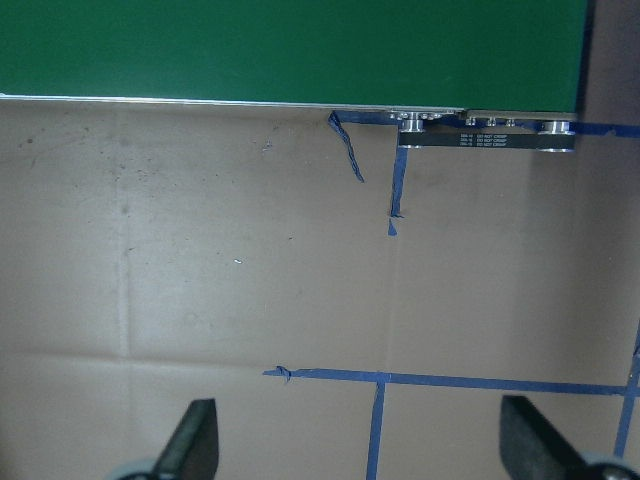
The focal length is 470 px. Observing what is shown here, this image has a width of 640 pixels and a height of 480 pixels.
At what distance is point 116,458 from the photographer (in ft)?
1.539

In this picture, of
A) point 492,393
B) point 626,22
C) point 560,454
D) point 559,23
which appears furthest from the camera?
point 492,393

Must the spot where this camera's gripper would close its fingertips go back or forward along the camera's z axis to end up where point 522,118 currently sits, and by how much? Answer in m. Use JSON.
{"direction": "forward", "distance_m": 0.167}

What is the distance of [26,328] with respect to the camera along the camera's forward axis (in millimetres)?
446

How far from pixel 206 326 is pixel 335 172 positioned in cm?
18.9

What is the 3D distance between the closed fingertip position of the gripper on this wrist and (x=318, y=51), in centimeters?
25.4

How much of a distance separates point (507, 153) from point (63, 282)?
1.383 ft

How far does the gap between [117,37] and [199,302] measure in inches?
9.11

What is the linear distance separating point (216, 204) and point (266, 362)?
0.158 m

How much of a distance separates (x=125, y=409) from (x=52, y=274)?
14.9 cm

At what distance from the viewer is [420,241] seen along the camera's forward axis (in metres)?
0.421

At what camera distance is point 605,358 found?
17.19 inches

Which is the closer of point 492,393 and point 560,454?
point 560,454

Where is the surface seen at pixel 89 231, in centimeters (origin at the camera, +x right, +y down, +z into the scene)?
(-21.4, -0.8, 42.7)

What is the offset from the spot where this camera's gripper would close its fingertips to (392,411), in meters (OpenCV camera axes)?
(0.057, 0.109, 0.292)

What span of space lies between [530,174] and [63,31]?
0.386 metres

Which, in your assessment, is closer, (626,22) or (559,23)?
(559,23)

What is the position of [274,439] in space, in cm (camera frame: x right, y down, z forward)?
(-4.7, 19.8, 46.1)

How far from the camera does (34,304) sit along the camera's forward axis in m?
0.441

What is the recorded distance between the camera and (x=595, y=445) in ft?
1.486

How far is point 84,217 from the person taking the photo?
1.393 feet

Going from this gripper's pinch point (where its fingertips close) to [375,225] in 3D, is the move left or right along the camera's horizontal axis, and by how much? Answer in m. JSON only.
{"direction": "right", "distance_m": 0.036}

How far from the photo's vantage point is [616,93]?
15.49 inches

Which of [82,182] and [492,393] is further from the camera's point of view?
[492,393]

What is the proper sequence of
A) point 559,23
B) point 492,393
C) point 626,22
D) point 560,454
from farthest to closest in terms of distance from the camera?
point 492,393, point 626,22, point 559,23, point 560,454

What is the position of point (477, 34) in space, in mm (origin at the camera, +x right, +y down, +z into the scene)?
(108, -143, 323)

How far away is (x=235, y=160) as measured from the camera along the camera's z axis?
0.412 meters
